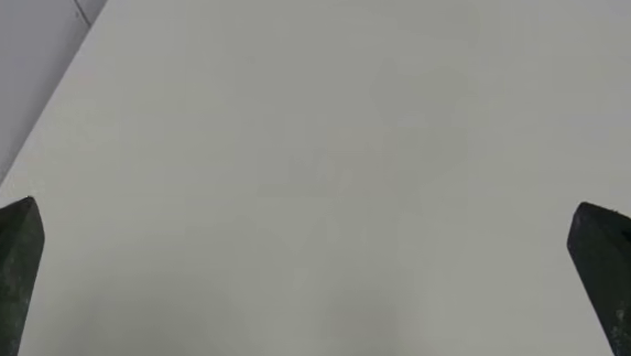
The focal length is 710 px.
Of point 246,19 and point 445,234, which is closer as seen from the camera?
point 445,234

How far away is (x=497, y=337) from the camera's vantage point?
232 millimetres

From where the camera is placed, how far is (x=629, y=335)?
0.363ft

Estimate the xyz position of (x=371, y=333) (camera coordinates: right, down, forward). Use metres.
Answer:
(0.019, 0.053, 0.240)

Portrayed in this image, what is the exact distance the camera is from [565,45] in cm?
30.0

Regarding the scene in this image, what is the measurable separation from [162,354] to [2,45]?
0.161m

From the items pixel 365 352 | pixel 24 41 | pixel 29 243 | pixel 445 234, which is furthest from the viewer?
pixel 24 41

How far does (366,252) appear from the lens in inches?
10.21

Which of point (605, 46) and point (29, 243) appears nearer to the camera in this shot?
point (29, 243)

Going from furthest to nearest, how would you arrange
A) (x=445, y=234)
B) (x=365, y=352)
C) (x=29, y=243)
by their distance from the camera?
1. (x=445, y=234)
2. (x=365, y=352)
3. (x=29, y=243)

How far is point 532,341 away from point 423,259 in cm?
4.6

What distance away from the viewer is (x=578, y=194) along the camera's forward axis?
259 millimetres

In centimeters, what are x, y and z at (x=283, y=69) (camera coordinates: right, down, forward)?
(-1.5, -4.7, 32.1)

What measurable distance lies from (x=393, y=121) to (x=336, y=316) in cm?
8.7

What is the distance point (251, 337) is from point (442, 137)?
10.8 centimetres

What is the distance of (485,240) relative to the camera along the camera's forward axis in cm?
25.4

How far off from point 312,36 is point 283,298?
0.132 meters

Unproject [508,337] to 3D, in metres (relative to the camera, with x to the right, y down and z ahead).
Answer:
(0.062, 0.052, 0.231)

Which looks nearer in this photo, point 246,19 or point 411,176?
point 411,176

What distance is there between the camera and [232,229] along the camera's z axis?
27.5 centimetres

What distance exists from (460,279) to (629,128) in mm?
87

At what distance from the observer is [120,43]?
35.3 centimetres

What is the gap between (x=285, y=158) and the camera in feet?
0.957
